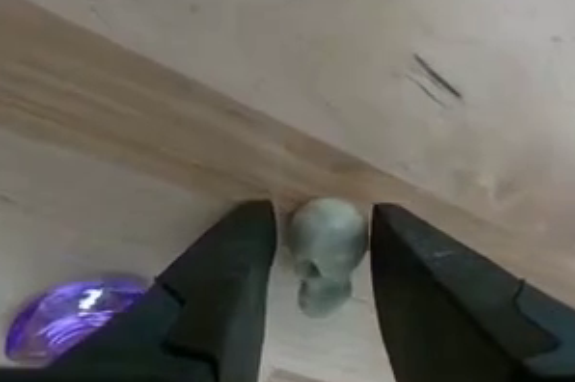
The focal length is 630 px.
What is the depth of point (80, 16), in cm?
8.6
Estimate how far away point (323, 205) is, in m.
0.107
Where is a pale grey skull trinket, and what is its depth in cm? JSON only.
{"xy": [327, 245], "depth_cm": 10.7}
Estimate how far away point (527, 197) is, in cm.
11.9
